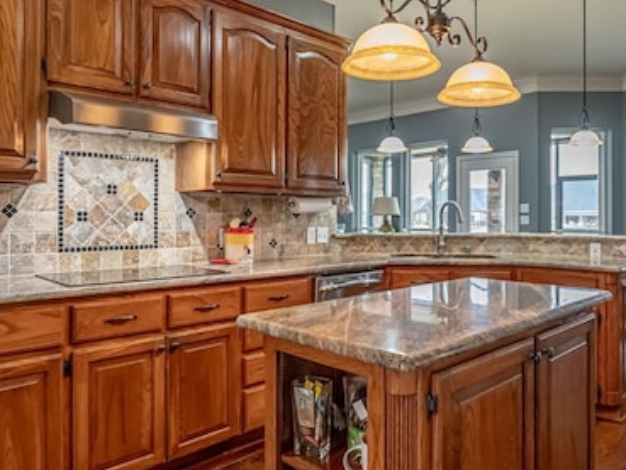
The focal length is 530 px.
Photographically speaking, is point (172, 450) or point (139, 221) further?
point (139, 221)

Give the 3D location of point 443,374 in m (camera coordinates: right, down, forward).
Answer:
(0.31, 0.33, 1.27)

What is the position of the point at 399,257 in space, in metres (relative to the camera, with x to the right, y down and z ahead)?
(0.67, 0.16, 4.06)

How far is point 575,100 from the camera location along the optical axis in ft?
21.4

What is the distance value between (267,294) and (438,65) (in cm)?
147

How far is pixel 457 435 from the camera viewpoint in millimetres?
1313

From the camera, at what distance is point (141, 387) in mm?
2442

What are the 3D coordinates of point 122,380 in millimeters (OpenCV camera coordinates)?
(-810, 623, 2387)

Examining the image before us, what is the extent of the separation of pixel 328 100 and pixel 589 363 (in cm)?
242

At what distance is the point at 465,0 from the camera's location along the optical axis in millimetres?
4190

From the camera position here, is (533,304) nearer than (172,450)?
Yes

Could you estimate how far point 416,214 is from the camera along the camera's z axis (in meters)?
8.42

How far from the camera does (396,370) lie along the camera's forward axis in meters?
1.21

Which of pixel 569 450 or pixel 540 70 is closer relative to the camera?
pixel 569 450

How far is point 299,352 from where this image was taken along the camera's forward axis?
4.76 ft

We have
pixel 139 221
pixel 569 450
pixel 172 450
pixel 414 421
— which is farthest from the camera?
pixel 139 221

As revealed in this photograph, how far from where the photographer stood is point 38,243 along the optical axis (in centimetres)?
274

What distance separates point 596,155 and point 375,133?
3.42 meters

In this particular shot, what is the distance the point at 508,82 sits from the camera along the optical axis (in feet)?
7.90

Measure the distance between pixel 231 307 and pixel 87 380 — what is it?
2.38ft

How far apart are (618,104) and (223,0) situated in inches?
219

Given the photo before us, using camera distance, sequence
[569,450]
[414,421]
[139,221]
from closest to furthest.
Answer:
[414,421], [569,450], [139,221]

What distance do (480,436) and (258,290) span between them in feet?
5.42
